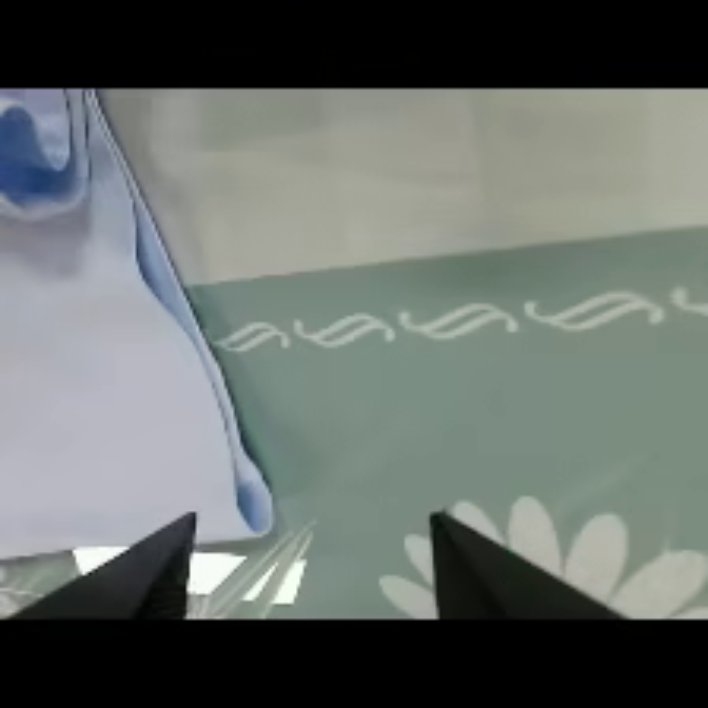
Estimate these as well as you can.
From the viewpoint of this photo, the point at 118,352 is 10.3 inches away.
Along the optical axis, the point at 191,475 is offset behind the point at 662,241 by 3.8 inches.
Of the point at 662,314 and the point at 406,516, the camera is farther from the point at 406,516.
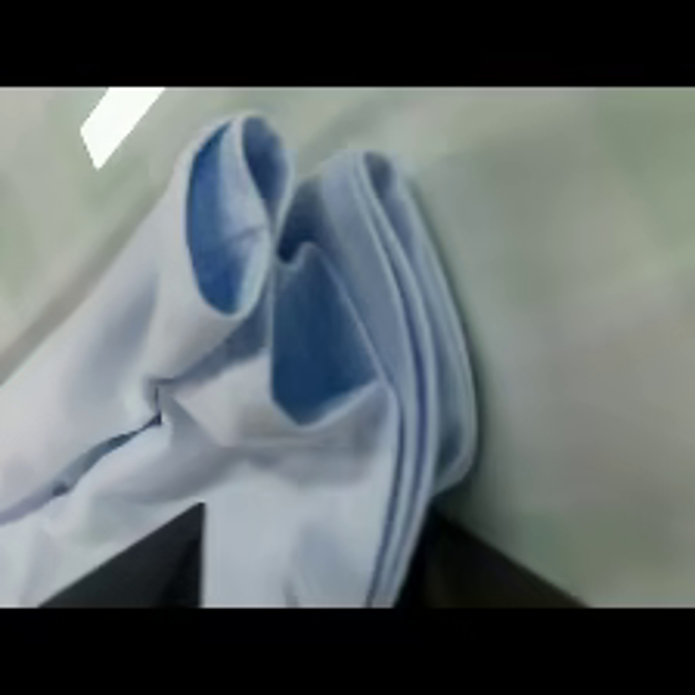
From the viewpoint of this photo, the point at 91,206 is 8.4 inches away.
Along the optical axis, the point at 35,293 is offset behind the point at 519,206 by 5.0 inches.
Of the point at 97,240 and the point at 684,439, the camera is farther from the point at 97,240.
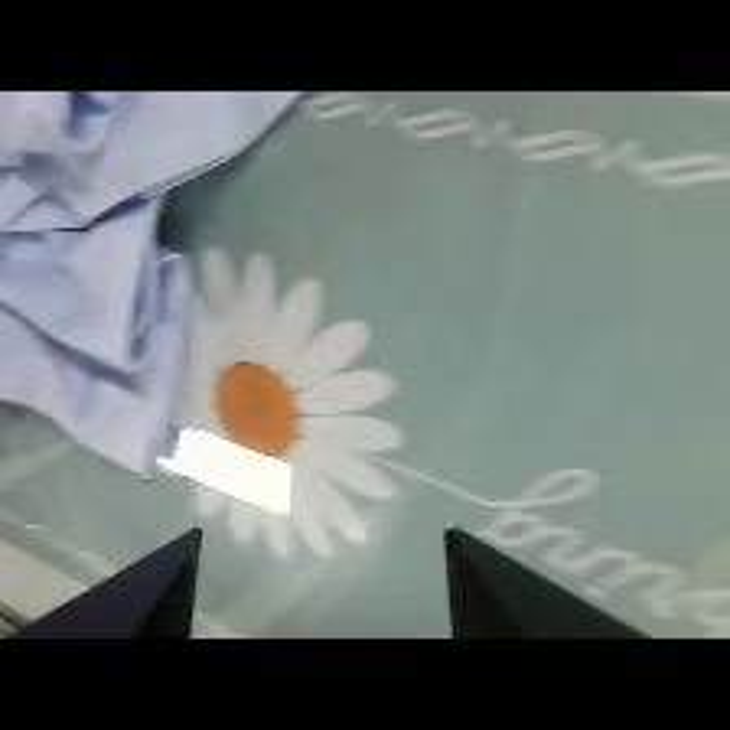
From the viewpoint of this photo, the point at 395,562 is 11.1 inches away.
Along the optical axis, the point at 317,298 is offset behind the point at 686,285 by 2.4 inches.
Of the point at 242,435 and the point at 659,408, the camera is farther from the point at 242,435.
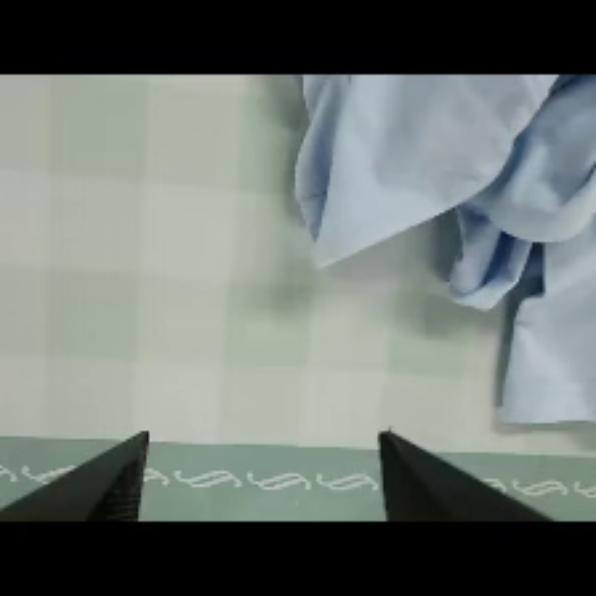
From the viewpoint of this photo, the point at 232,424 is 11.9 inches away.
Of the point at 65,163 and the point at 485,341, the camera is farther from the point at 485,341.
